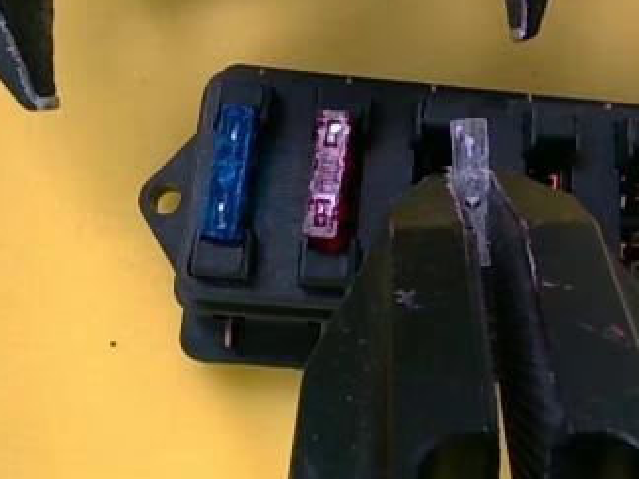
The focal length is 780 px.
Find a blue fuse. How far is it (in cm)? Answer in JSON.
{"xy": [229, 198], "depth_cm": 12.1}
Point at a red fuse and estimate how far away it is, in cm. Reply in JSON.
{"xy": [330, 217], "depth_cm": 12.1}
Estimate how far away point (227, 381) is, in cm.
13.4
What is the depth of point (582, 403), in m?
0.061
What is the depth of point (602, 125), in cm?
13.4
